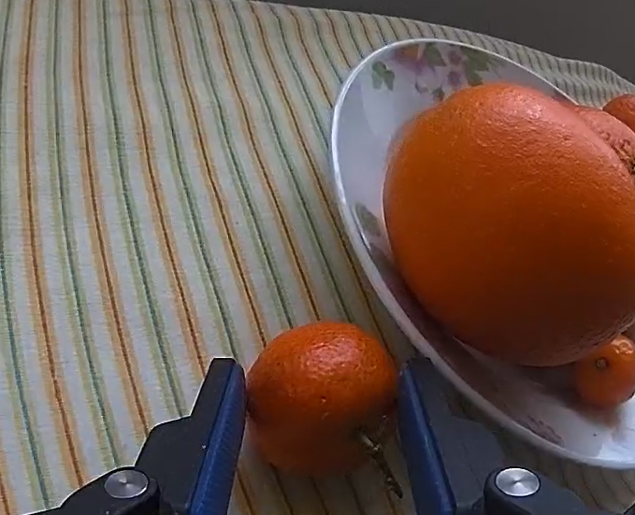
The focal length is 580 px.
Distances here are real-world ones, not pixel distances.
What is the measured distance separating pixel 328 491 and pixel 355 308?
0.06 metres

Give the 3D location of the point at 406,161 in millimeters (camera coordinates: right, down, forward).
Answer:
(21, -23, 135)

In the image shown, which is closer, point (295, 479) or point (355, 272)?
point (295, 479)

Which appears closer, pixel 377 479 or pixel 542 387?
pixel 377 479

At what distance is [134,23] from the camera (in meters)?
0.20

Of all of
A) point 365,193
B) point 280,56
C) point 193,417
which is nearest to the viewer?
point 193,417

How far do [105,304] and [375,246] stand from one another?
0.07 meters

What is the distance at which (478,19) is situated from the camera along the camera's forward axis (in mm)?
498

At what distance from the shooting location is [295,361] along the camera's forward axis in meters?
0.12

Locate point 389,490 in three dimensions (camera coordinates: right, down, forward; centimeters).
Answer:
(1.9, 6.3, 14.5)

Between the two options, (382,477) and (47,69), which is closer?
(382,477)

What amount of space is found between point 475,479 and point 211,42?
0.612 feet

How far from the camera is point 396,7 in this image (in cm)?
45.9

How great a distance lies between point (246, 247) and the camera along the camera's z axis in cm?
16.8

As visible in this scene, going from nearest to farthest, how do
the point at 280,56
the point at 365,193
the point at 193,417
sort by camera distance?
the point at 193,417 < the point at 365,193 < the point at 280,56

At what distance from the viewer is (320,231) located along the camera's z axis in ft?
0.60

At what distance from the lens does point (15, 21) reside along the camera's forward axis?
0.17 metres

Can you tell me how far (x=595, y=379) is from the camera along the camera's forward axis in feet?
0.52

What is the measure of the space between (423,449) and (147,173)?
11.7cm

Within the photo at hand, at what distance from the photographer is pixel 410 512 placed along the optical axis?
0.14 m

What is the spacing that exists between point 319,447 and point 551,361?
0.207ft

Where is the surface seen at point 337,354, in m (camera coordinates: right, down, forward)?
(0.004, 0.021, 0.123)

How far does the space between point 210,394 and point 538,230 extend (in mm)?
76
